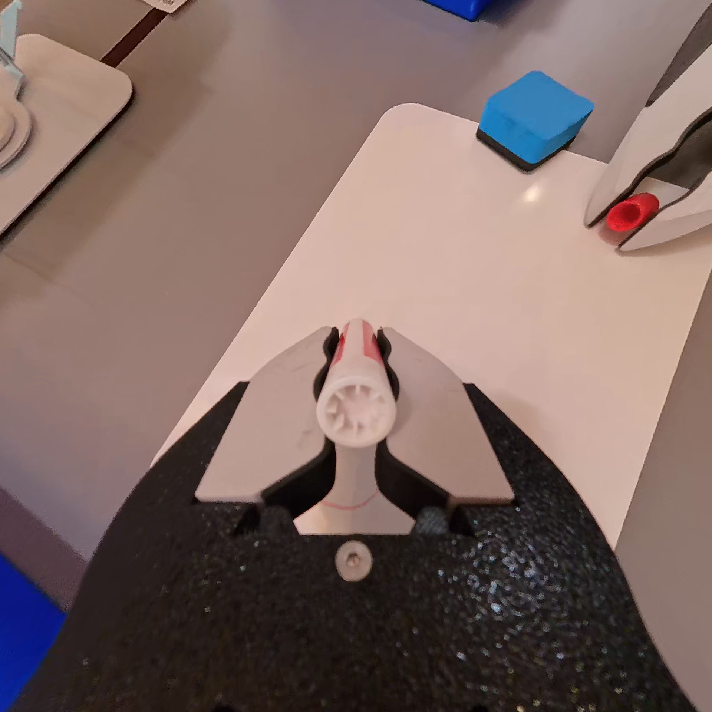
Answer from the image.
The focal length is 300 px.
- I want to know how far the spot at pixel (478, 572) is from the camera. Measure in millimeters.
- about 48 mm
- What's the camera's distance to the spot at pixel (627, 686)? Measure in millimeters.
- about 38 mm
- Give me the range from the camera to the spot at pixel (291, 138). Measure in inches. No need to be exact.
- about 9 in
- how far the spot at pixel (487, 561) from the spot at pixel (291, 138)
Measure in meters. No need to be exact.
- about 0.28 m
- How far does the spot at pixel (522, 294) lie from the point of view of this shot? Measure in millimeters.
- about 180 mm
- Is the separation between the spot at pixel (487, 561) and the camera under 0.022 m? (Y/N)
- N
